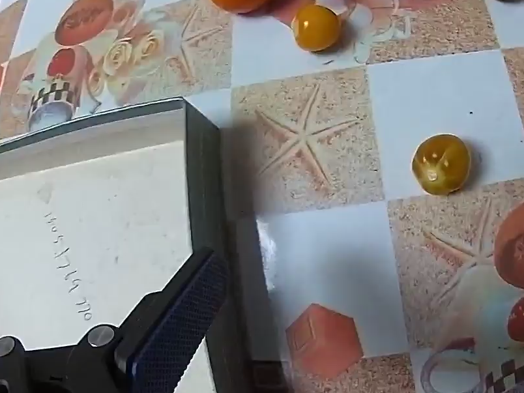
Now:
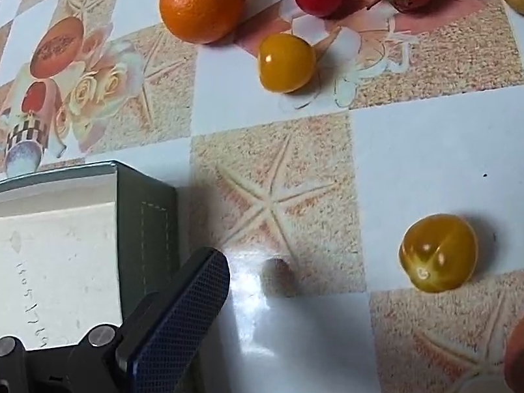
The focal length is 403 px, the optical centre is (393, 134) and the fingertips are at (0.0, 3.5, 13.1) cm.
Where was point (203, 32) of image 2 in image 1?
[243, 4]
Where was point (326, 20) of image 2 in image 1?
out of view
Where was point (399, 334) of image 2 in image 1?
[412, 232]
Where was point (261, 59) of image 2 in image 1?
[298, 24]
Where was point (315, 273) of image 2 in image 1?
[343, 188]
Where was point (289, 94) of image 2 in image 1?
[317, 52]
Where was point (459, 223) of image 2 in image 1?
[457, 140]
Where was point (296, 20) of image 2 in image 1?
out of view
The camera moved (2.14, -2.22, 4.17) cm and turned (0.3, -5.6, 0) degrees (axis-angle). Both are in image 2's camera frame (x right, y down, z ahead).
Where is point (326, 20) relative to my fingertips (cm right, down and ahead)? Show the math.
Same point in image 1: out of view, so can't triangulate
Depth by eye ≈ 15.7 cm
Right of the camera ≈ -2.7 cm
Down from the camera ≈ -4.6 cm
From the fingertips = (right, down, depth) - fingertips = (-2.7, -4.6, 15.7) - (0.0, 3.5, 13.1) = (-2.7, -8.1, 2.6) cm
Between the fingers? no
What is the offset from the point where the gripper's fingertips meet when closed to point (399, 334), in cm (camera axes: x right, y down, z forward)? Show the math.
Same point in image 1: (412, 232)
Lens distortion: too large to triangulate
Depth by eye ≈ 11.7 cm
Right of the camera ≈ 0.2 cm
Down from the camera ≈ 6.3 cm
From the fingertips = (right, down, depth) - fingertips = (0.2, 6.3, 11.7) - (0.0, 3.5, 13.1) = (0.2, 2.8, -1.4) cm
Between the fingers? no
